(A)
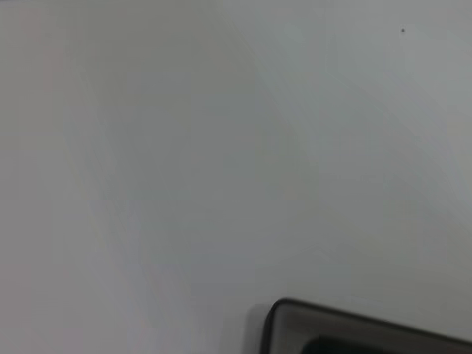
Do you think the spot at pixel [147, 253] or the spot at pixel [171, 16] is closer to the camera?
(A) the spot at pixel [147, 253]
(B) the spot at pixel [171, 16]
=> (A)
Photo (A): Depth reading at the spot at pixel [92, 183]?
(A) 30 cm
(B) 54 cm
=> (A)
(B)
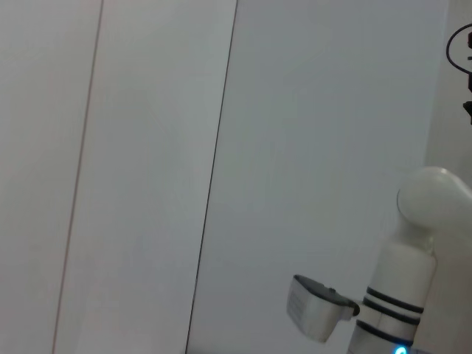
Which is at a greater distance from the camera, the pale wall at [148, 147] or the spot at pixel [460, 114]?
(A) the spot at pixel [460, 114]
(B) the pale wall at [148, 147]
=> (A)
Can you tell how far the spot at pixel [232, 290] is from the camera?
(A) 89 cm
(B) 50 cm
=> (A)
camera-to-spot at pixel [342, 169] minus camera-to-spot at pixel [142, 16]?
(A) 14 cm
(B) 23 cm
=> (B)
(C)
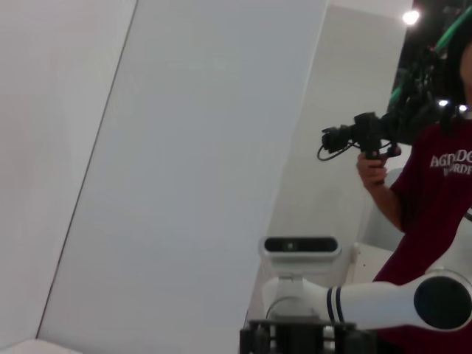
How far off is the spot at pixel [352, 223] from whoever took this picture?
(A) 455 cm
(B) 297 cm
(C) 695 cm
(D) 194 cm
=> (D)
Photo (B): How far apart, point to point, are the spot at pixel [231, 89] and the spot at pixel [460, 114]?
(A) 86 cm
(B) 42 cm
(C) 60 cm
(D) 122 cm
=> (D)
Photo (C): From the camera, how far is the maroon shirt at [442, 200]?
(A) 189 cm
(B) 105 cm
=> (B)
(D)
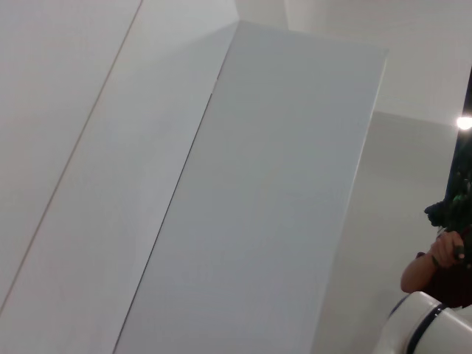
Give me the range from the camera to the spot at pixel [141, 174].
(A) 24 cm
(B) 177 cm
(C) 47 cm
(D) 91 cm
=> (D)
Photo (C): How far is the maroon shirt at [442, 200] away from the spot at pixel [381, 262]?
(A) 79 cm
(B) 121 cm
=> (A)
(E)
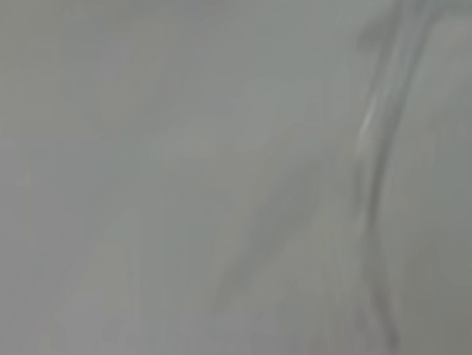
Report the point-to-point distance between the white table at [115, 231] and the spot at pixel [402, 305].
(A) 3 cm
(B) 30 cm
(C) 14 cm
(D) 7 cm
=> (C)
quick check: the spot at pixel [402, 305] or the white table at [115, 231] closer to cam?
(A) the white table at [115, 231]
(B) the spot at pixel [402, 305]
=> (B)
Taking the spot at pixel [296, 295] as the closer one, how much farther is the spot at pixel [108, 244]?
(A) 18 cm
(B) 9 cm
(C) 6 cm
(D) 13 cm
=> (C)
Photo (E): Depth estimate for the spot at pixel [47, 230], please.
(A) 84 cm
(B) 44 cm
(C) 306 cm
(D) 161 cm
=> (B)
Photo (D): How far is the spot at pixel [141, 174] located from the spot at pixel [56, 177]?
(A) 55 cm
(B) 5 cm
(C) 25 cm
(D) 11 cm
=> (C)
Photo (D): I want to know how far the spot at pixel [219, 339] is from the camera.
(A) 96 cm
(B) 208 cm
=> (A)
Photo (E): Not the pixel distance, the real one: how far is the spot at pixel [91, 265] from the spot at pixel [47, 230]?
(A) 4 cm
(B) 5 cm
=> (A)
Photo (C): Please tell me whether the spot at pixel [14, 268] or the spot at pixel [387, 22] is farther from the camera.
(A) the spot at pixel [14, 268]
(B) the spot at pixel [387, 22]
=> (B)
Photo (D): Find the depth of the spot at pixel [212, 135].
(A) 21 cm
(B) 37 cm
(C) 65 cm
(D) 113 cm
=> (D)
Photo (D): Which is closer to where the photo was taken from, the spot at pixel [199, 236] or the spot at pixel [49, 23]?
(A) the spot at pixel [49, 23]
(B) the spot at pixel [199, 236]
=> (A)
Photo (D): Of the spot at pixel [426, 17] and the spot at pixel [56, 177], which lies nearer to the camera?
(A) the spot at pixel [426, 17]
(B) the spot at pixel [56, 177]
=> (B)
